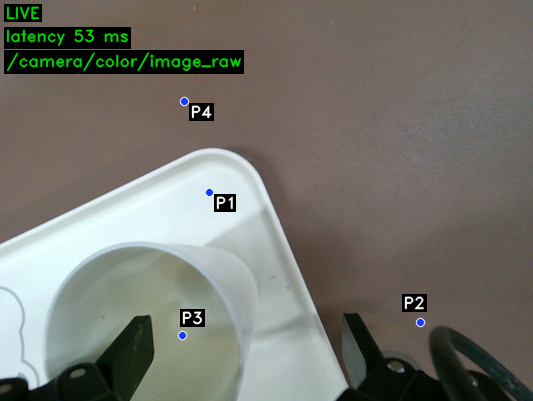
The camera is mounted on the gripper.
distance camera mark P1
Approximately 197 mm.
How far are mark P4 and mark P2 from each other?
Approximately 193 mm.
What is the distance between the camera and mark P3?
It's roughly 187 mm from the lens.
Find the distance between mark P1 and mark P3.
roughly 85 mm
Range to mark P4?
It's roughly 205 mm from the lens.
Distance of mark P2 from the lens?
179 mm or so.
